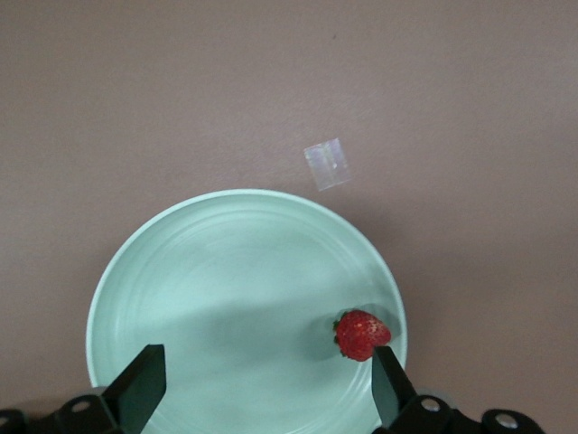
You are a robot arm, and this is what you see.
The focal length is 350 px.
> I'd like to know the width of the small pale scrap @ (x=326, y=158). (in cm)
2.4 cm.
> Estimate the camera's range to the plate @ (x=237, y=279). (in cm)
23.5 cm.
> need distance the strawberry @ (x=359, y=332) to the small pale scrap @ (x=326, y=158)
(in cm)
11.3 cm.
